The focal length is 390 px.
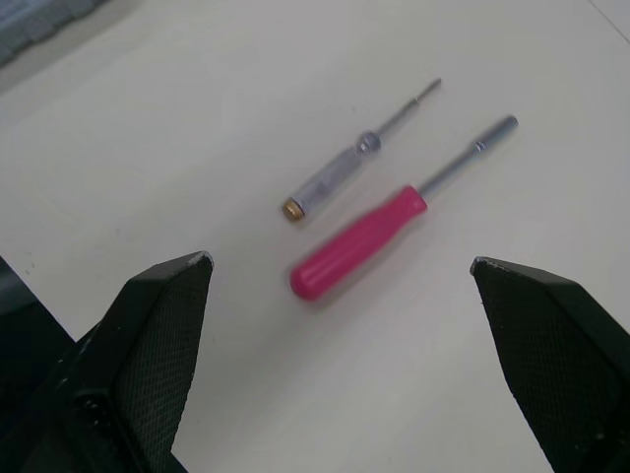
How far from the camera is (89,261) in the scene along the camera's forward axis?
203 millimetres

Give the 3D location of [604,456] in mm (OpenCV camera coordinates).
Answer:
(46, 34, 60)

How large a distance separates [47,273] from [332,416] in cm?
16.6

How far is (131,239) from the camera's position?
0.208 meters

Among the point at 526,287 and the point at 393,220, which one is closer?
the point at 526,287

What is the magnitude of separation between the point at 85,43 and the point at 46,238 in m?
0.113

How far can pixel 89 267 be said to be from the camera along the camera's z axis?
0.663 ft

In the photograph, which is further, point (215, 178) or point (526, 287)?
point (215, 178)

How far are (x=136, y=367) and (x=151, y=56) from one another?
21.7 centimetres

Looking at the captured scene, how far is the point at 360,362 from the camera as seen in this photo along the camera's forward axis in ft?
0.701

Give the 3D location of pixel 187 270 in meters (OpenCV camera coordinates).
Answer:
(-0.028, 0.007, 0.085)

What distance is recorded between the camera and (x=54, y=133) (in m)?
0.209

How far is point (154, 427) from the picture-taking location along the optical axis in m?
0.067

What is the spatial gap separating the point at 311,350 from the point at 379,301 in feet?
0.156

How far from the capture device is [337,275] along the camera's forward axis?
0.210 metres

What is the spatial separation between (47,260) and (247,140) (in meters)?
0.123

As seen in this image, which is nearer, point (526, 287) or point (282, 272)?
point (526, 287)

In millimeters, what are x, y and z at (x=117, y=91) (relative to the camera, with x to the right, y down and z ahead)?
(-112, -84, 218)

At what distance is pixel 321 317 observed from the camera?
0.706 ft

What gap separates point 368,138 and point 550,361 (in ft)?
0.596

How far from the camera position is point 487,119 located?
0.248 meters
